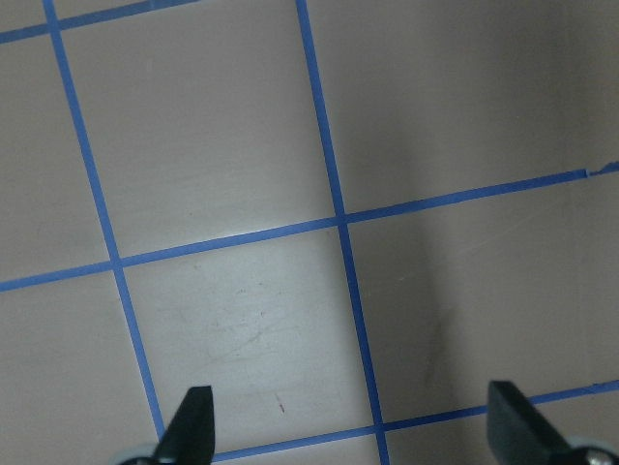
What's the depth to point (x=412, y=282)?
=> 47.6 cm
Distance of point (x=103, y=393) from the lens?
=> 49.6 cm
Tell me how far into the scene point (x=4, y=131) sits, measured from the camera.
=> 44.8 cm
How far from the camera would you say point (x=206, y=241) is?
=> 46.7 cm
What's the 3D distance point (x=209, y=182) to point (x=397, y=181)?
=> 19.2 cm
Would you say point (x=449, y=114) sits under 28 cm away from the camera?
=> Nope
